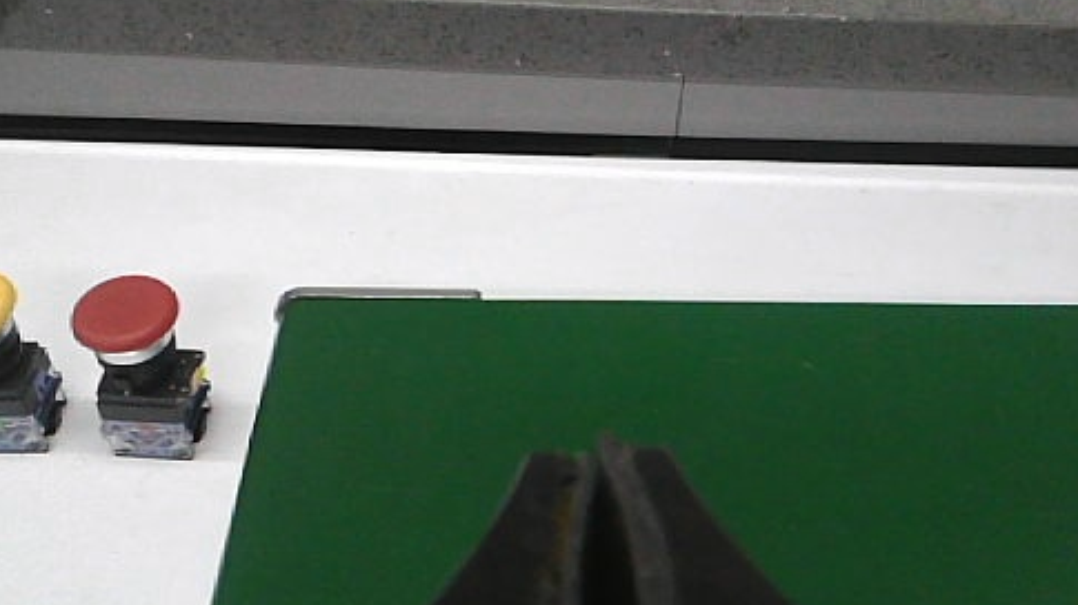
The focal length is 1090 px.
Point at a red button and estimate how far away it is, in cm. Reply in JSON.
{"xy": [125, 314], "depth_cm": 41.4}
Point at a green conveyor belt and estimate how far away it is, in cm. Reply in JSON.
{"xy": [954, 477], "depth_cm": 38.4}
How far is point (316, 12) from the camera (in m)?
0.550
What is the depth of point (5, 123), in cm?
60.4
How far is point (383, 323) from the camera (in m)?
0.423
